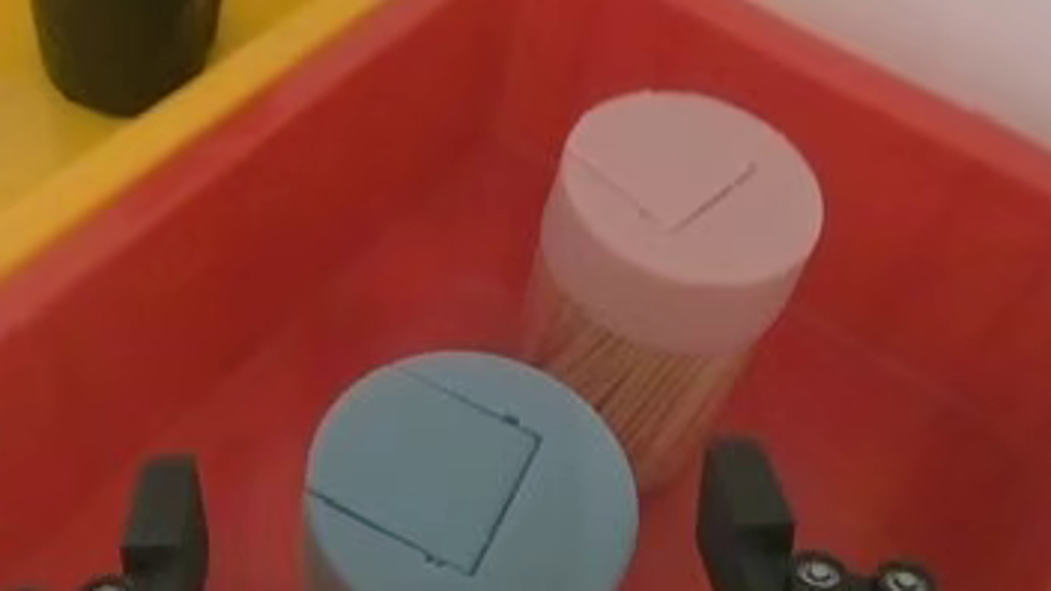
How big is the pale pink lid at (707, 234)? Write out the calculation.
True size ~ 4.5 cm
Edge pixels: (561, 169), (796, 273)
Size in the image = sqrt((796 - 561)**2 + (273 - 169)**2) = 257 px
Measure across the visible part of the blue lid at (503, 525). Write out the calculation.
True size ~ 4.6 cm
Edge pixels: (306, 525), (634, 525)
Size in the image = 634 - 306 = 328 px
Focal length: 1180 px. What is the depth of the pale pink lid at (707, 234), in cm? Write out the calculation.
Depth = focal length * true size / size in the image = 1180 * 4.5 / 257 = 20.7 cm
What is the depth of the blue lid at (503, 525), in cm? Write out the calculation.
Depth = focal length * true size / size in the image = 1180 * 4.6 / 328 = 16.5 cm
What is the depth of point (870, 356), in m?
0.293
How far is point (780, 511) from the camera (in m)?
0.160
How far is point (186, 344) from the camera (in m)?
0.248
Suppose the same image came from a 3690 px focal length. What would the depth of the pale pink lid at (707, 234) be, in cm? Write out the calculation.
Depth = focal length * true size / size in the image = 3690 * 4.5 / 257 = 64.6 cm
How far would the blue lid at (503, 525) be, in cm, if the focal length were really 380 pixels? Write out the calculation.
Depth = focal length * true size / size in the image = 380 * 4.6 / 328 = 5.3 cm
